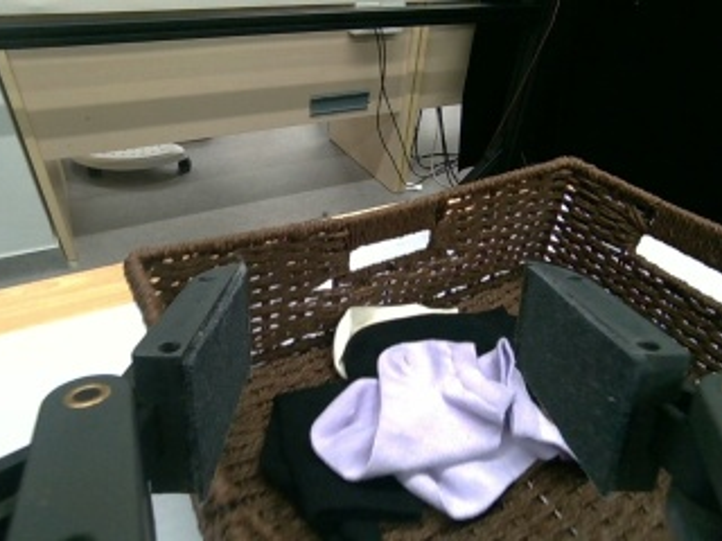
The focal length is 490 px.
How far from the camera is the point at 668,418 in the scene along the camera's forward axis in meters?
0.07

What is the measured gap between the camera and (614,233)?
427mm

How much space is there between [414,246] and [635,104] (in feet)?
4.35

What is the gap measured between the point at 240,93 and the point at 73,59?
0.44 metres

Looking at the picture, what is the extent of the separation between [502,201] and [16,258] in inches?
57.89

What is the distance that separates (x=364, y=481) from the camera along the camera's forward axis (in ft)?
0.93

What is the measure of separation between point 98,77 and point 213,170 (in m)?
0.73

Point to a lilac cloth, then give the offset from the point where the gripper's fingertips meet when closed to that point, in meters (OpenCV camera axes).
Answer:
(443, 420), offset (0.049, 0.090, 0.205)

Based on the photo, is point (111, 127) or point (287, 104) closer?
point (111, 127)

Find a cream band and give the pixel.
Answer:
(355, 318)

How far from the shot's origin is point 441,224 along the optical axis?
1.320 feet

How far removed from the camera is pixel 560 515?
11.84 inches

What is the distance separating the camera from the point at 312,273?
35.9 cm

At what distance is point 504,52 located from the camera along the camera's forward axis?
5.097 feet

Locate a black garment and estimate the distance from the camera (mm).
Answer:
(330, 474), 283 mm

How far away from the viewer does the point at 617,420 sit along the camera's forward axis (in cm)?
7.4

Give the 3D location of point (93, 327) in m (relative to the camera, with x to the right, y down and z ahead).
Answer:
(-0.223, 0.048, 0.394)

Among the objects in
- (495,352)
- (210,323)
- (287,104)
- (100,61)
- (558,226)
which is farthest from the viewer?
(287,104)

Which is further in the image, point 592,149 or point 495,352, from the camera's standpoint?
point 592,149

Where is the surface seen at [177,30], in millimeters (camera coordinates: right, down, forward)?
(-394, -515, 1017)
